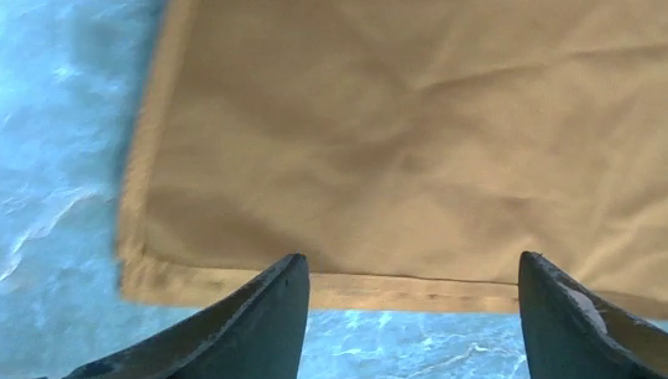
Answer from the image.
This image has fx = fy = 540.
Prompt: Determine whether the surface at (445, 141) is positioned farther from the camera than the surface at (354, 24). (yes/no)
Response: yes

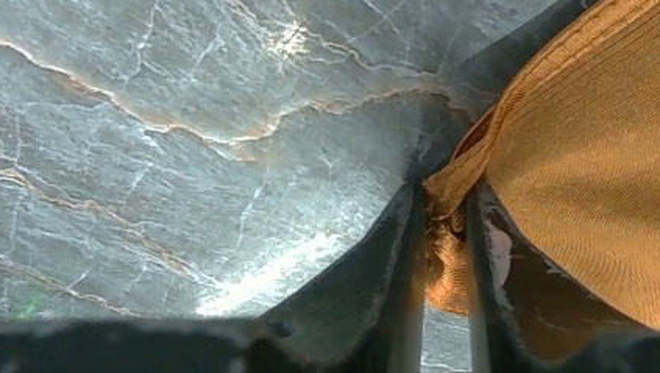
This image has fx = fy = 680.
Prompt: Determine whether the surface at (546, 36) is positioned farther from the camera than the surface at (67, 153). (yes/no)
Response: no

